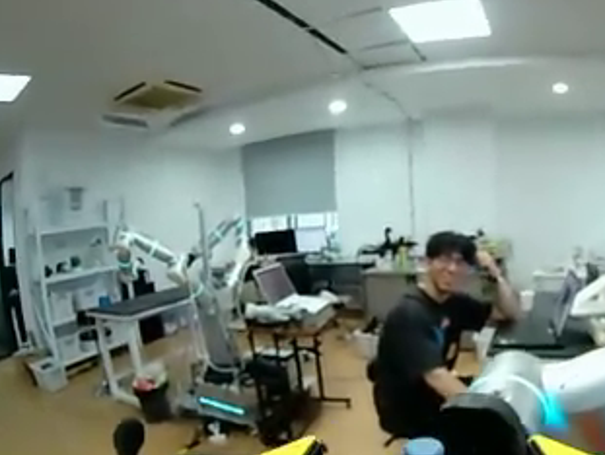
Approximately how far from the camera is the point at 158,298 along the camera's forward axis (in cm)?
330.5

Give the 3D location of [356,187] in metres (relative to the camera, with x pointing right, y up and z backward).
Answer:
(0.709, 0.530, -5.460)

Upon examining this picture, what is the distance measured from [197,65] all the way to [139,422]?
8.955 ft

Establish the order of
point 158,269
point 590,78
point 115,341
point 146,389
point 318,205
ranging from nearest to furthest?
point 146,389
point 590,78
point 115,341
point 158,269
point 318,205

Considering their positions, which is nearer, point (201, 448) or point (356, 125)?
point (201, 448)

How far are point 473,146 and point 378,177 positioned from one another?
130.5cm

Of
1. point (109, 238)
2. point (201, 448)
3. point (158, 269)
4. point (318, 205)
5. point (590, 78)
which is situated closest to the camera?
point (201, 448)

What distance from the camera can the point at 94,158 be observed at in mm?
4399

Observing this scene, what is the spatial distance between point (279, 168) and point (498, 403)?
591.8 cm

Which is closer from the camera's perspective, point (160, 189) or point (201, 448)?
point (201, 448)

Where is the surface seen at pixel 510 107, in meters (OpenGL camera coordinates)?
(2.334, 1.494, -4.289)

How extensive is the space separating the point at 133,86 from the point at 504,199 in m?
4.148

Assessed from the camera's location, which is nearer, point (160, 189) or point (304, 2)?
point (304, 2)

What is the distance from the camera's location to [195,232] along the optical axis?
567.7 centimetres

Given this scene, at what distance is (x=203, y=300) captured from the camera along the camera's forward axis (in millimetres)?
2716

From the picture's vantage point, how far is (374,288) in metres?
3.733

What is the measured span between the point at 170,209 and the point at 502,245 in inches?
161.59

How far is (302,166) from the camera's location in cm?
586.8

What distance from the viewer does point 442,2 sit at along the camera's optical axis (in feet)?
7.284

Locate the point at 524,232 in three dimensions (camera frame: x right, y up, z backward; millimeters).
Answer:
(2536, -9, -4290)

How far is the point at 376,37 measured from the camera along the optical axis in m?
2.920

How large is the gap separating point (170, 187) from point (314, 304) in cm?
371.4

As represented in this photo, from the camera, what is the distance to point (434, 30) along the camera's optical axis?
2618 mm
